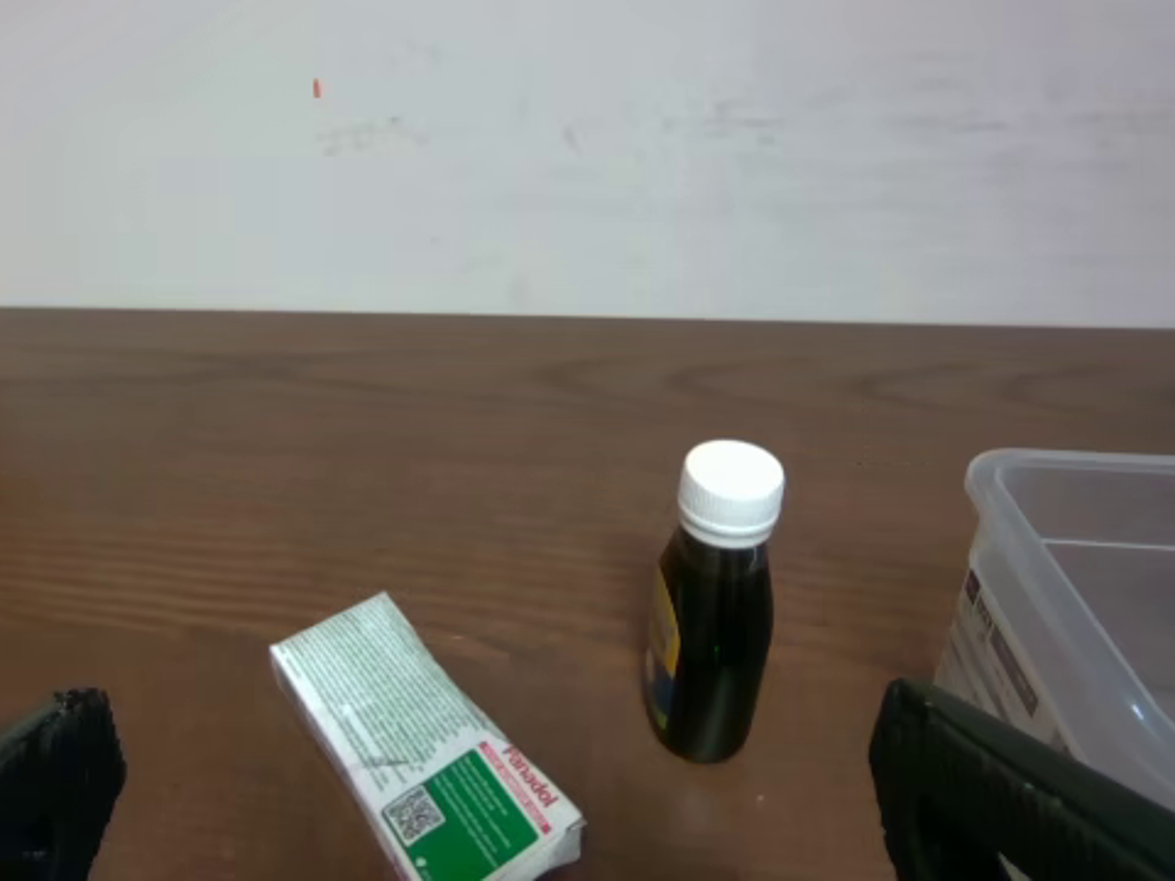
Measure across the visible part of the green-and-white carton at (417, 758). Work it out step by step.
Real size ≈ 4.5 cm
Opposite edges: (362, 808), (473, 708)
Size in pixels = √((473 - 362)² + (808 - 708)²) = 149 px
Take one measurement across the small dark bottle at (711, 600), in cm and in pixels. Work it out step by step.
Real size ≈ 3.7 cm
Opposite edges: (653, 592), (772, 609)
Size in pixels = √((772 - 653)² + (609 - 592)²) = 120 px
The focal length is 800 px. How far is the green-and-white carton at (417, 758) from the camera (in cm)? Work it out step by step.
Depth = focal length × real size / size in pixels = 800 × 4.5 / 149 = 24.2 cm
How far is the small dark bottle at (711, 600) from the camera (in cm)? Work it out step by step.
Depth = focal length × real size / size in pixels = 800 × 3.7 / 120 = 24.7 cm
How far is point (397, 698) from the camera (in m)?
0.26
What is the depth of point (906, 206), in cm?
53.0
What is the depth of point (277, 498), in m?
0.42
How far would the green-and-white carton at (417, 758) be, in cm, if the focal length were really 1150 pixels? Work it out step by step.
Depth = focal length × real size / size in pixels = 1150 × 4.5 / 149 = 34.7 cm
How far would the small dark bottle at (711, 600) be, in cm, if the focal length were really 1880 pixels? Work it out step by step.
Depth = focal length × real size / size in pixels = 1880 × 3.7 / 120 = 58.0 cm
